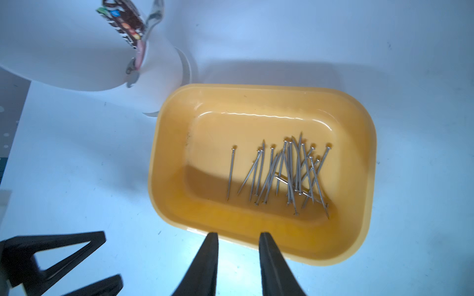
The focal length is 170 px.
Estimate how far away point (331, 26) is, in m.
0.232
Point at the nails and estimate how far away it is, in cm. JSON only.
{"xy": [280, 174], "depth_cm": 22.9}
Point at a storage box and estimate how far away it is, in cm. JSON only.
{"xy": [164, 143], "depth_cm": 22.1}
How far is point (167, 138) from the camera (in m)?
0.226
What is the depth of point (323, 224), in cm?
20.6
